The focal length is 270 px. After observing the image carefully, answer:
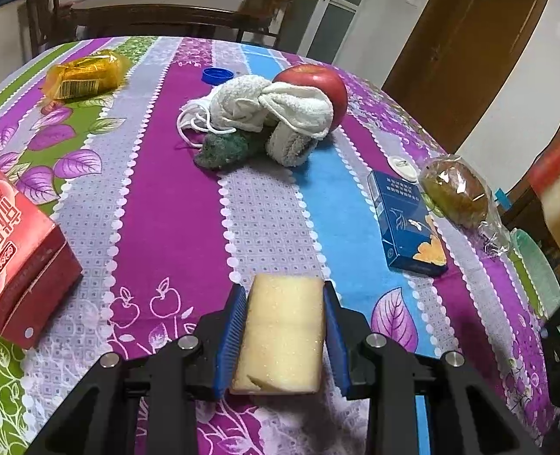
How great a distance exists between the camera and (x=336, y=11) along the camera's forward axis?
1788 millimetres

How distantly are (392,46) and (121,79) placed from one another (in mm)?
2397

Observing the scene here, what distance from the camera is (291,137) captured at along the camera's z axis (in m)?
0.182

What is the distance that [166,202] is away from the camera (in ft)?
0.507

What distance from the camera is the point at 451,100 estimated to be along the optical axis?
5.037ft

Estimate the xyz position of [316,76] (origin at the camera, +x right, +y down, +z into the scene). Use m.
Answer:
(0.034, -0.143, 0.220)

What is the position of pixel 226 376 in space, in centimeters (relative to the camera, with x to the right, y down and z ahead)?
(-1.6, 4.4, 6.9)

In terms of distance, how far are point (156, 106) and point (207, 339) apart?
23.2cm

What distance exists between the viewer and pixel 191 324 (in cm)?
11.4

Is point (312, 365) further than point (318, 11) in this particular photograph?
No

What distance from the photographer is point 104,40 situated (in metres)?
0.346

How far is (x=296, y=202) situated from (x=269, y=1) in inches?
85.78

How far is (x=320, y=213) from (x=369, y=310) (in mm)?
78

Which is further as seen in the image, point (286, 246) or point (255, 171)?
point (255, 171)

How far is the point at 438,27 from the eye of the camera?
144.4 cm

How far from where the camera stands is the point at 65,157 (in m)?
0.148

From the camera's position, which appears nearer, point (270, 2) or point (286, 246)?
point (286, 246)

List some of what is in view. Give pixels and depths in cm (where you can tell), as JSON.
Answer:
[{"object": "wrapped bun", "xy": [456, 193], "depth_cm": 24.0}, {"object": "patterned tablecloth", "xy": [168, 210], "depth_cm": 15.1}, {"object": "green scrubber", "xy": [224, 149], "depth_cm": 17.4}, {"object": "blue box", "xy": [408, 223], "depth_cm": 19.6}, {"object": "red apple", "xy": [319, 86]}, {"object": "yellow wrapped packet", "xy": [83, 73], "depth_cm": 18.3}]
